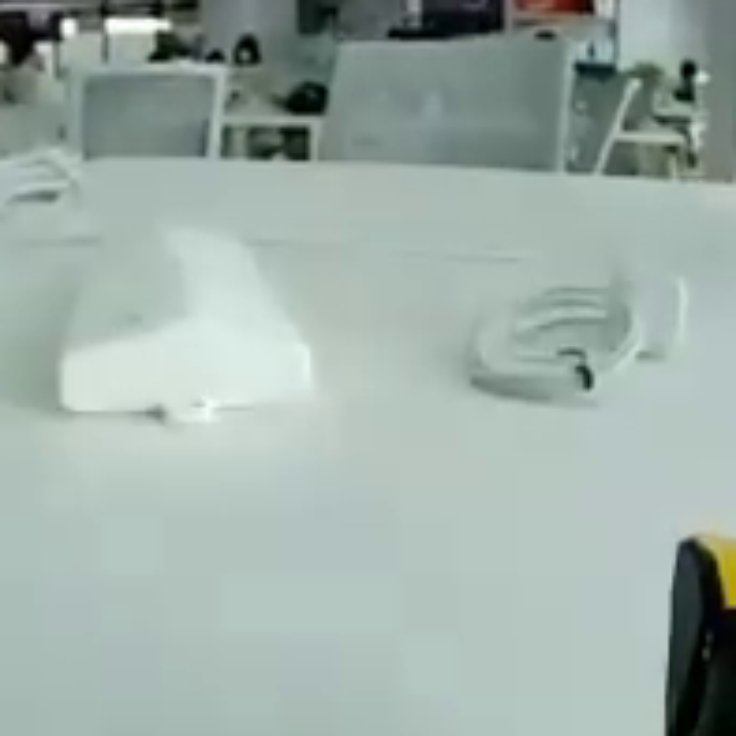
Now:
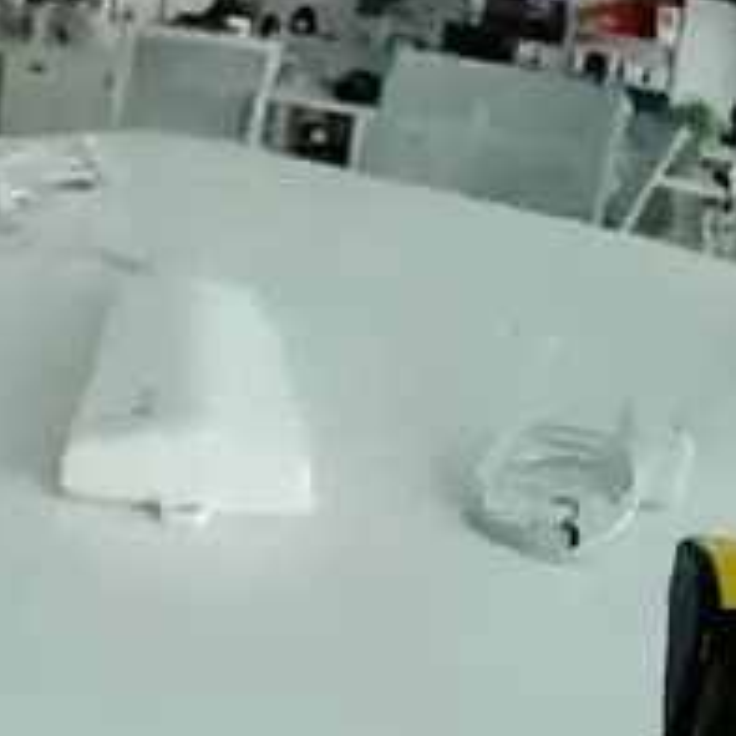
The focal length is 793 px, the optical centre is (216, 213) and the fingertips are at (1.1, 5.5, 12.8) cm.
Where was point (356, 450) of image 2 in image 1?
[353, 348]
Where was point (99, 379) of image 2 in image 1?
[86, 309]
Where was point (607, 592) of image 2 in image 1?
[622, 429]
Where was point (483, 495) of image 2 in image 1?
[486, 360]
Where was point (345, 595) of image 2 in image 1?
[362, 457]
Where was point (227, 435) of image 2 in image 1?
[224, 326]
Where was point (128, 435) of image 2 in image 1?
[124, 341]
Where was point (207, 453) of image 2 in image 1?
[206, 348]
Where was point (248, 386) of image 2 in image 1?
[238, 293]
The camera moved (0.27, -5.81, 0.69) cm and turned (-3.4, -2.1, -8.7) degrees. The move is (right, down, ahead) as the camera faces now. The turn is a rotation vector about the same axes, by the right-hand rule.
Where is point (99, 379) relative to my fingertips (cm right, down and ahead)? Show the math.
Same point in image 1: (86, 309)
Lens distortion: small
Without the rotation = (86, 309) rotated by (3.4, 2.1, 8.7) degrees = (107, 243)
Parallax in y = 243 - 379 = -136 px
Pixels from centre = 243 - 213 = 30 px
Depth = (focal length × move down - pixels from centre × move ahead) / parallax = (793 × (-5.81) - 30 × 0.69) / (-136) = (-4607.33 - 20.7) / (-136) = -4628.03 / (-136) = 34.0 cm
Right of the camera ≈ -5.2 cm
Down from the camera ≈ 7.3 cm
Offset = (right, down, depth) - fingertips = (-5.2, 7.3, 34.0) - (1.1, 5.5, 12.8) = (-6.3, 1.8, 21.2) cm
If I closed now, would that point be between the fingertips? no
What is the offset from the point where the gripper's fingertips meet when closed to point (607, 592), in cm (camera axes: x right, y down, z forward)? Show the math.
Same point in image 1: (622, 429)
Lens distortion: too large to triangulate
Depth ≈ 25.3 cm
Right of the camera ≈ 15.0 cm
Down from the camera ≈ 14.6 cm
Offset = (right, down, depth) - fingertips = (15.0, 14.6, 25.3) - (1.1, 5.5, 12.8) = (13.9, 9.1, 12.5) cm
If I closed now, would that point be between the fingertips? no
